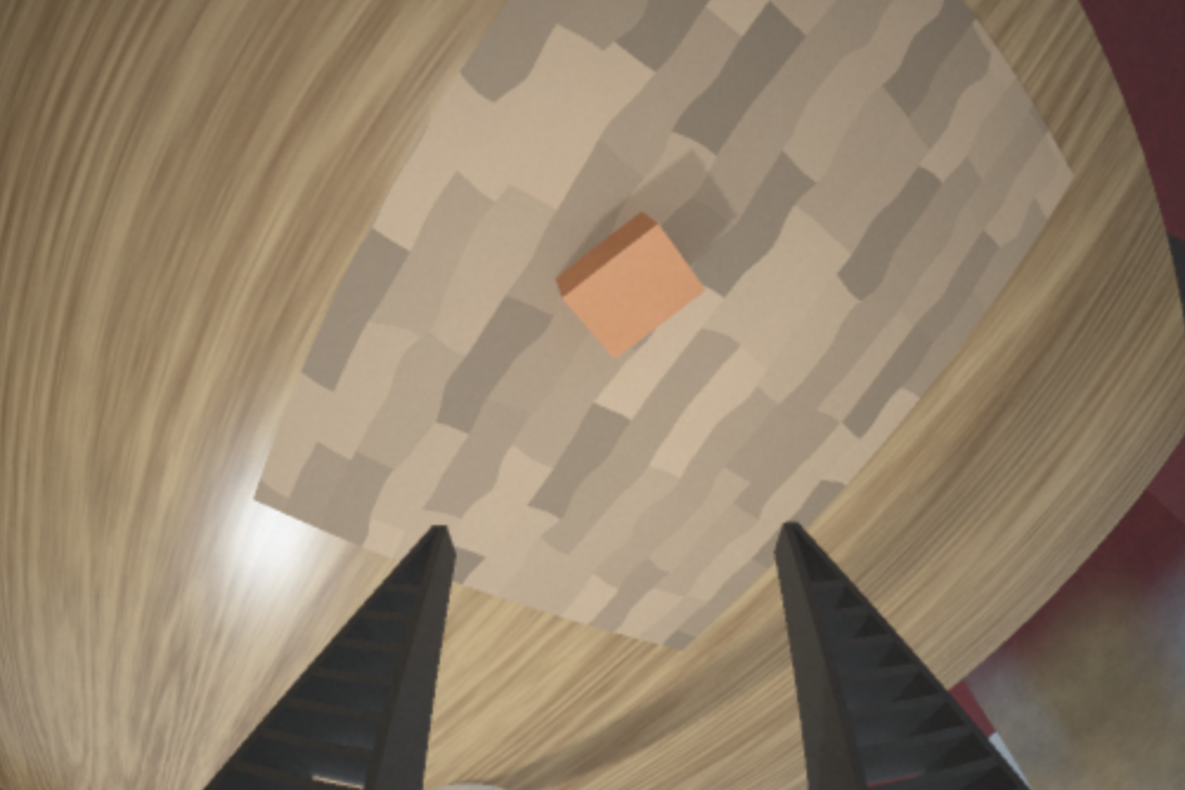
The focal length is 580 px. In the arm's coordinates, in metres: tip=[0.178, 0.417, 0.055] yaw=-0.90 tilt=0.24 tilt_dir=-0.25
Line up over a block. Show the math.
Block: pixel (630, 285)
Spot straight below the gripper: (551, 318)
Gap right in the image ≈ 0.027 m
Gap up in the image ≈ 0.019 m
Image right, in the arm's axes = (cos(yaw), sin(yaw)) = (cos(-0.90), sin(-0.90)) = (0.622, -0.783)
Image up, in the arm's axes = (-sin(yaw), cos(yaw)) = (0.783, 0.622)
Move = gap right × image right + gap up × image up = 0.027 × (0.622, -0.783) + 0.019 × (0.783, 0.622) = (0.032, -0.009) m
Target = tip + move = (0.178, 0.417) + (0.032, -0.009) = (0.210, 0.408) m
Distance to move = √(0.032² + (-0.009)²) = 0.033 m
Already lined up (within 0.02 m)? 0.033 ≥ 0.02, so no
